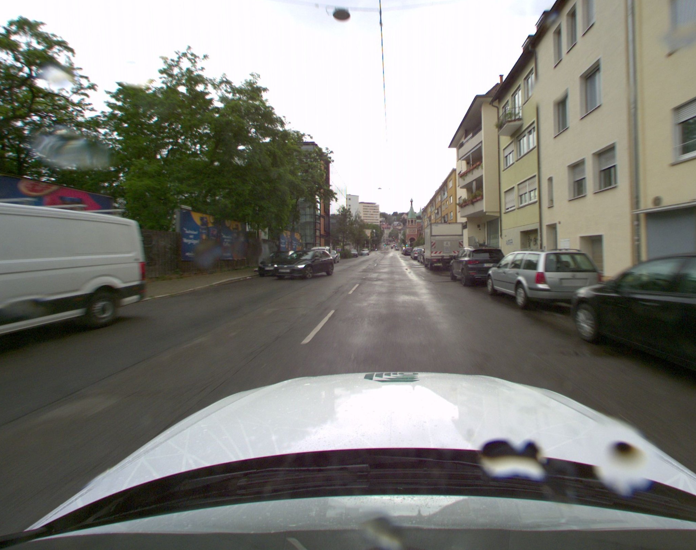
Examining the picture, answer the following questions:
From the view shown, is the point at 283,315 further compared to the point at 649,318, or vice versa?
the point at 283,315

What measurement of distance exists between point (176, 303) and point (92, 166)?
990 inches

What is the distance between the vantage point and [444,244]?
2083 centimetres

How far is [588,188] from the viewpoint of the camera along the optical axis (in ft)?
37.8

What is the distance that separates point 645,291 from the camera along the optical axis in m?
3.74

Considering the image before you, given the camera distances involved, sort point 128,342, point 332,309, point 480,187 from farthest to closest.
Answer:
point 480,187 > point 332,309 > point 128,342

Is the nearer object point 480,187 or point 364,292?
point 364,292

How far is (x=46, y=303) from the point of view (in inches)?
248

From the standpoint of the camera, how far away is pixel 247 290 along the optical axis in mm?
12805

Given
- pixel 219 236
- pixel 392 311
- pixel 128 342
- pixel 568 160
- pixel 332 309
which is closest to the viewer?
pixel 128 342

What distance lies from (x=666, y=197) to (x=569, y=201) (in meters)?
4.86

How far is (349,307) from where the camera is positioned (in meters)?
8.67

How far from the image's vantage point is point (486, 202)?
1009 inches

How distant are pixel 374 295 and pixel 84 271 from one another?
700 centimetres

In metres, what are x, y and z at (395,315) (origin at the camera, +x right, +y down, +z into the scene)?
(1.11, 0.89, 7.41)

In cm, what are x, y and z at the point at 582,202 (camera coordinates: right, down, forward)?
(936, -280, 1196)

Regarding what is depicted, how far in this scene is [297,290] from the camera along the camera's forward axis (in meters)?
12.2

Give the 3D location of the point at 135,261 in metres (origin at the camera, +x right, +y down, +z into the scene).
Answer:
(-4.76, -0.34, 8.19)

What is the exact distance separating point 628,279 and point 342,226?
49.4 meters

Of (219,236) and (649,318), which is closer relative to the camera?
(649,318)

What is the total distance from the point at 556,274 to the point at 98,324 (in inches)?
377

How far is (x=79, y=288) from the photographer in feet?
22.5

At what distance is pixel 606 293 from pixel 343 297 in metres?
7.10
